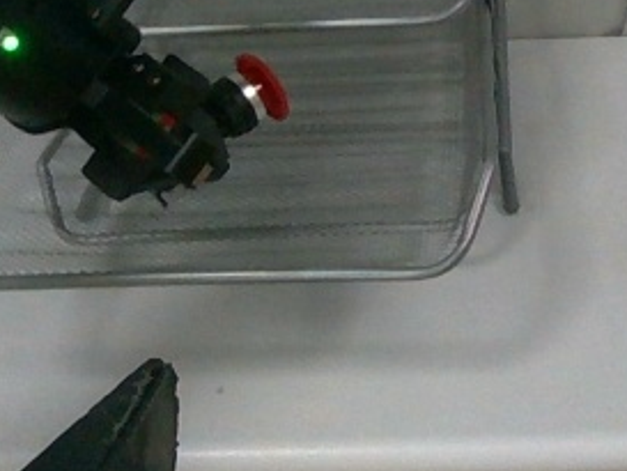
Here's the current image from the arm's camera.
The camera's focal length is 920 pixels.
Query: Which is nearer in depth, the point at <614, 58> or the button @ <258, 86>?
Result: The button @ <258, 86>
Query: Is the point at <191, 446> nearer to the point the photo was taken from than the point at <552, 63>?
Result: Yes
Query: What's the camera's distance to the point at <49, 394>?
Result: 49.3cm
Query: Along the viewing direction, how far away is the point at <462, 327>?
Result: 49.5cm
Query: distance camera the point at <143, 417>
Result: 9.5cm
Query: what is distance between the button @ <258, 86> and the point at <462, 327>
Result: 17.6cm
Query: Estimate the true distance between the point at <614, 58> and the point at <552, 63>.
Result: 5.4cm
